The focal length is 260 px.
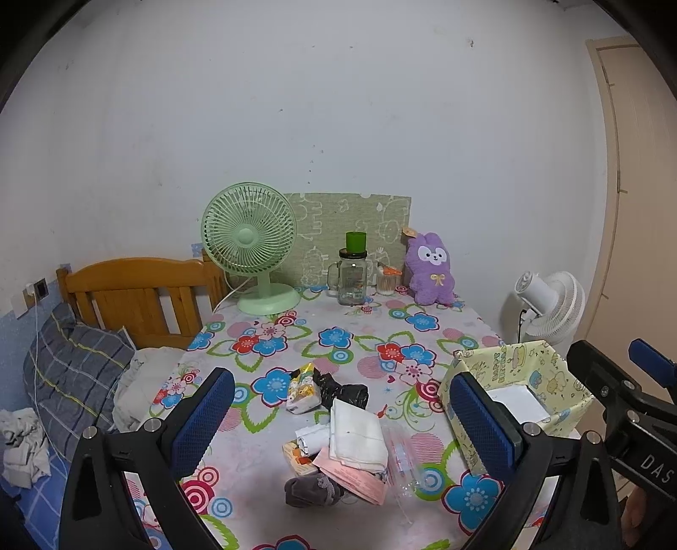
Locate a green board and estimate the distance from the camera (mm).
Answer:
(351,224), 746 mm

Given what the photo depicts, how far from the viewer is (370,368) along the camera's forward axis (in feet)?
1.498

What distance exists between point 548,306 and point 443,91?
30.65 inches

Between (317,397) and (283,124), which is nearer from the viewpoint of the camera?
(317,397)

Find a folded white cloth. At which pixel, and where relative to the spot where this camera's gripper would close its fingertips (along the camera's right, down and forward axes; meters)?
[358,436], offset (0.020, 0.127, 0.137)

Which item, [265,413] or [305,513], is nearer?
[305,513]

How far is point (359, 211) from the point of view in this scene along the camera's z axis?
0.732 meters

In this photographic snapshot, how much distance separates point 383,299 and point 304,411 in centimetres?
43.9

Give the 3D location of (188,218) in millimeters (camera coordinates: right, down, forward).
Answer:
(-476, -241, 690)

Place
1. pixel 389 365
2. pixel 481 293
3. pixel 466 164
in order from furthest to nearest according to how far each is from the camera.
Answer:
pixel 481 293 > pixel 466 164 > pixel 389 365

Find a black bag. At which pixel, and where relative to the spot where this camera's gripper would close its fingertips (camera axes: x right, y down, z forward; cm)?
(345, 394), offset (0.6, 10.2, 21.3)

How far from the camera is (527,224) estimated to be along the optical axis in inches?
30.01

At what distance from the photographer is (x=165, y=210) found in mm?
668

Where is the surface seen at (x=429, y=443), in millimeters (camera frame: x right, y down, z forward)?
(121, 202, 301)

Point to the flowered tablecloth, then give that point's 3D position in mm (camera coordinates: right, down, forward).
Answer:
(339, 339), at (-4, 92, 543)

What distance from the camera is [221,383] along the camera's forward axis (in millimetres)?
98

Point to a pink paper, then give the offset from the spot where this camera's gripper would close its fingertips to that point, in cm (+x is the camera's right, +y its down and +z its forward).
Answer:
[360,476], offset (2.1, 16.3, 10.4)

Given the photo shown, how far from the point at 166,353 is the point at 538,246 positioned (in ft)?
4.331

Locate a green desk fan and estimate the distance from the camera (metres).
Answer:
(250, 246), 0.518 metres

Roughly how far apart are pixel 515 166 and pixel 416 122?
1.289 ft

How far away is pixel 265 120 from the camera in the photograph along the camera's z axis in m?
0.597

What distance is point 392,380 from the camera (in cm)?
42.5

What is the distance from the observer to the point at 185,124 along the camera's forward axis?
0.564 metres
